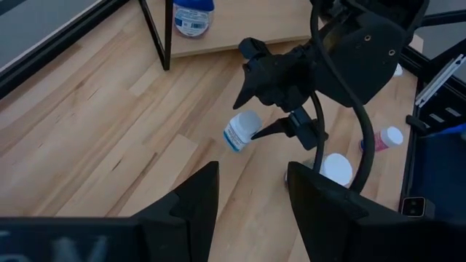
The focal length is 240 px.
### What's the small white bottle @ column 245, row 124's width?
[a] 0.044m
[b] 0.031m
[a]

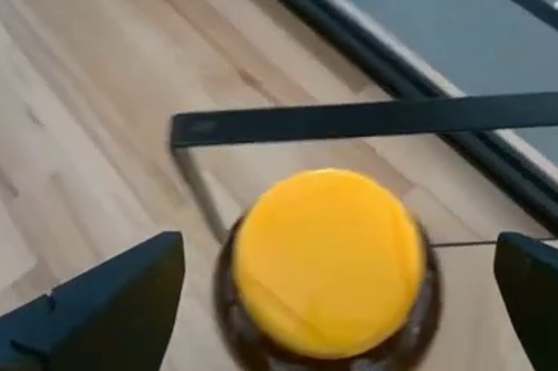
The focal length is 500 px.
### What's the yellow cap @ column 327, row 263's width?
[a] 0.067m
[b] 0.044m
[b]

